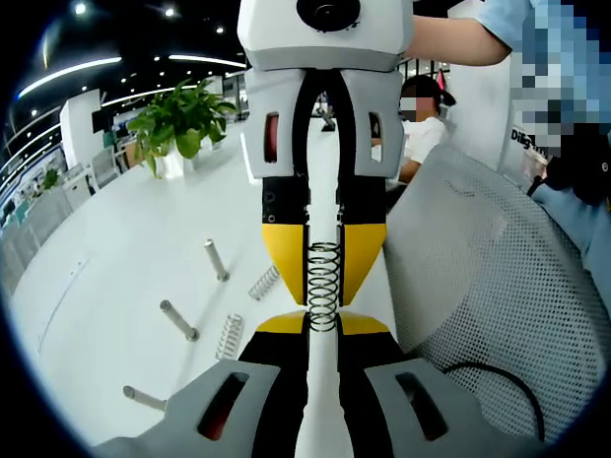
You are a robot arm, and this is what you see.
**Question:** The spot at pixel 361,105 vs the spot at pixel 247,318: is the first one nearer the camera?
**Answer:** yes

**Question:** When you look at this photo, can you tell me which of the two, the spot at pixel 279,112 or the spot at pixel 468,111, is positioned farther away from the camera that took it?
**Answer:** the spot at pixel 468,111

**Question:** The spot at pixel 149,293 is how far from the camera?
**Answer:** 21.8 cm

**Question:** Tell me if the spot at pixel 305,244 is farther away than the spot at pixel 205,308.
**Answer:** no

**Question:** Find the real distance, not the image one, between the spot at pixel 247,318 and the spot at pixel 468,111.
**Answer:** 213.5 cm

